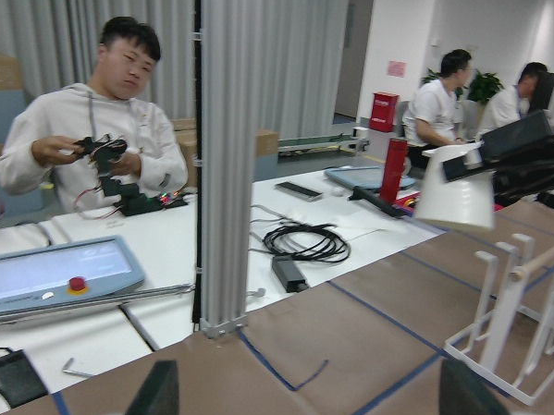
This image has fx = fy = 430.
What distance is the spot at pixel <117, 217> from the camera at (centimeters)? 94.5 cm.
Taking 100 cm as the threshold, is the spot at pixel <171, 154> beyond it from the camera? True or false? True.
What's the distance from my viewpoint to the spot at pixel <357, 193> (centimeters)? 124.9 cm.
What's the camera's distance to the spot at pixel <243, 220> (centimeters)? 55.5 cm.
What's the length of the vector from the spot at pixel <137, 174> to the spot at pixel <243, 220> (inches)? 24.6 in.
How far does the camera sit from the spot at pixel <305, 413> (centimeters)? 49.4 cm.
